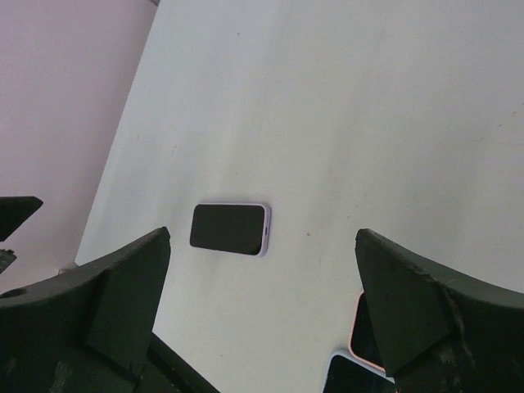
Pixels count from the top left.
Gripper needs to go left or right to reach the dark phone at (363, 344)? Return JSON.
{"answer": "right"}
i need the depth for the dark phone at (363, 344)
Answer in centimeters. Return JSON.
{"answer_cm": 33.2}
